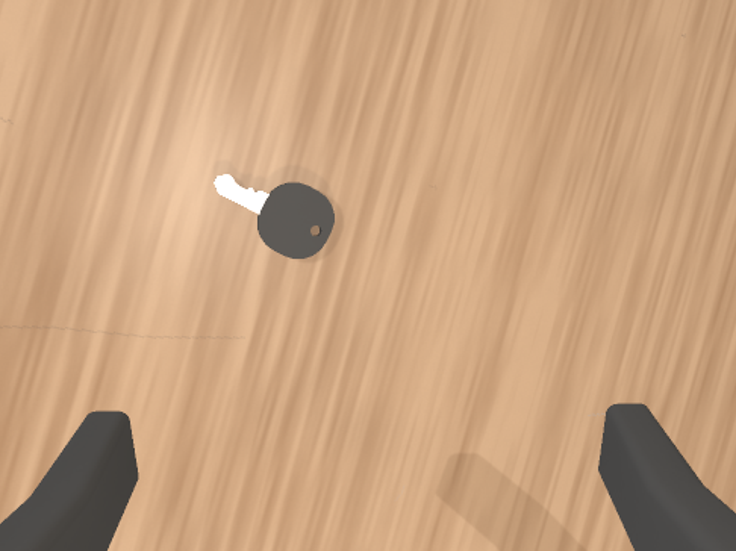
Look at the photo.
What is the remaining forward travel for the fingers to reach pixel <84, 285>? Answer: 9 cm
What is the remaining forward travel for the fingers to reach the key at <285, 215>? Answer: 10 cm
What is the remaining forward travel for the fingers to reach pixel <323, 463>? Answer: 8 cm
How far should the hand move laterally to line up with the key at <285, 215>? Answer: left: 3 cm
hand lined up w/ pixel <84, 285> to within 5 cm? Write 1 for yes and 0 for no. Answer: 0
